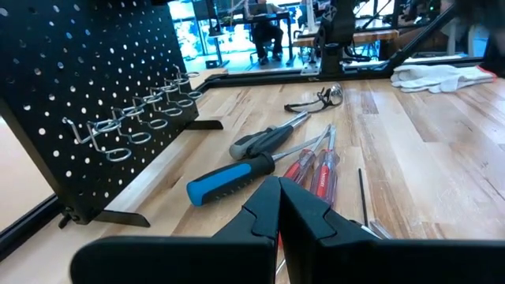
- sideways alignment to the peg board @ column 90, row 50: left: 20 cm
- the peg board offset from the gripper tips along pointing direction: 22 cm
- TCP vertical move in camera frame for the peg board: up
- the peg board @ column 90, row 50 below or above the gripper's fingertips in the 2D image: above
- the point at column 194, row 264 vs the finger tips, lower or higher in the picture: lower
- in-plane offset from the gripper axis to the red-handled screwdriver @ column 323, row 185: right: 8 cm, down: 10 cm
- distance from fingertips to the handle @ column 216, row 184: 23 cm
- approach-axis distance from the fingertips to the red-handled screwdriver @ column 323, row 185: 19 cm
